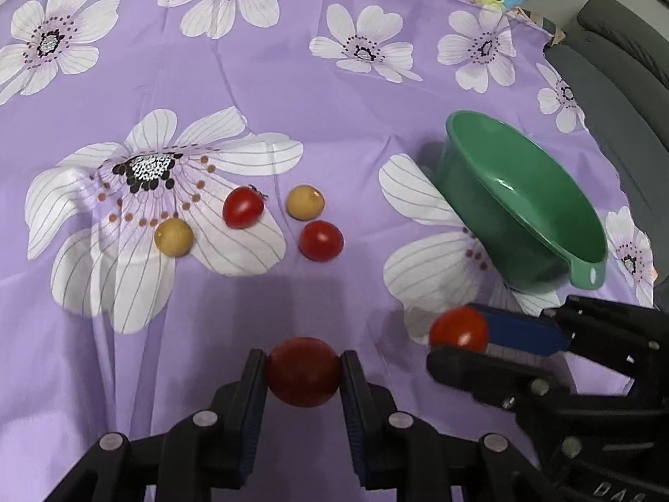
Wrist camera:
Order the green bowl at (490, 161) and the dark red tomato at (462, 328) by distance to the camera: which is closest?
the dark red tomato
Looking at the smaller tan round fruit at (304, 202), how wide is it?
28 mm
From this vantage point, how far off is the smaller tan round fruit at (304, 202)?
223 mm
